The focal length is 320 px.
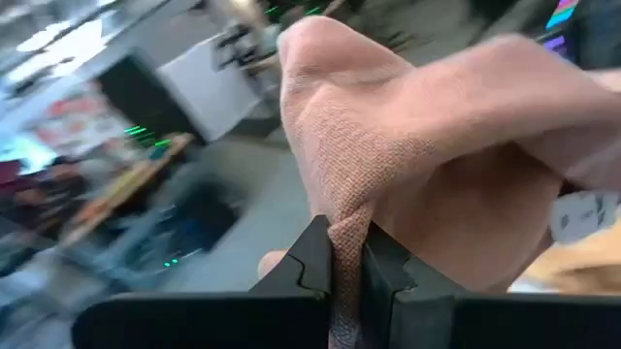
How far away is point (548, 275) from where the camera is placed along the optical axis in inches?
18.50

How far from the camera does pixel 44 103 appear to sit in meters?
2.884

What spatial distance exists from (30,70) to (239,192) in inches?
99.17

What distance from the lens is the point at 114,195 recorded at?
245.0 centimetres

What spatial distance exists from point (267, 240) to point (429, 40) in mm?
2986

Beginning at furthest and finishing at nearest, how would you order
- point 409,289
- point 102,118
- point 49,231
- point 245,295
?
point 102,118
point 49,231
point 409,289
point 245,295

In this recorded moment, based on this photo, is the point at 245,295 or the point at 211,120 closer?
the point at 245,295

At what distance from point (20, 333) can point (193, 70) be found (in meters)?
3.032

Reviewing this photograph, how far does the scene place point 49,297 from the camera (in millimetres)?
2983

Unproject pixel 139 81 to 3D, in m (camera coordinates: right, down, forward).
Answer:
(-1.740, -0.957, 3.123)

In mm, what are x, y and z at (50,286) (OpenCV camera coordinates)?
(-2519, 1051, 2987)

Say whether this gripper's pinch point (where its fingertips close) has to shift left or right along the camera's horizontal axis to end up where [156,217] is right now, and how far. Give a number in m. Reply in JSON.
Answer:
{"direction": "left", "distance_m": 1.294}

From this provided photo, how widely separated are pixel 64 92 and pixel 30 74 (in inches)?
27.48

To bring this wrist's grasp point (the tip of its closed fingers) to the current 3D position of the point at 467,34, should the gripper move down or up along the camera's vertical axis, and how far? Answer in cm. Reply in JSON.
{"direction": "up", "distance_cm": 152.3}

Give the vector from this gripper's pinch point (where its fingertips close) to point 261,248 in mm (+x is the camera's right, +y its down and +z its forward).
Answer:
(-403, 527, 2294)

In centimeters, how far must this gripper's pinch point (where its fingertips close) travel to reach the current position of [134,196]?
295.6

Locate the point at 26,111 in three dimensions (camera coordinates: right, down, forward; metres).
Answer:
(-2.616, -0.598, 2.840)

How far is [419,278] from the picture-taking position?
6.3 centimetres

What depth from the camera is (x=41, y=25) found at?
10.707 feet

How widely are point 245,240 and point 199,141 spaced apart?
1485 millimetres

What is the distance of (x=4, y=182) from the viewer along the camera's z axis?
2469 millimetres

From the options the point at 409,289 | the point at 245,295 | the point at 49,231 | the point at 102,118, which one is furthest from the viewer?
the point at 102,118

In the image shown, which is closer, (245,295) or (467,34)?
(245,295)

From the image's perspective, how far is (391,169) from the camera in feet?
0.290

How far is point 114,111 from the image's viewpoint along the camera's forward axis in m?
3.088

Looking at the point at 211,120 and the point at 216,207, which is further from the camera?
the point at 211,120

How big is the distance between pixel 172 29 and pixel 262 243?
2.780m
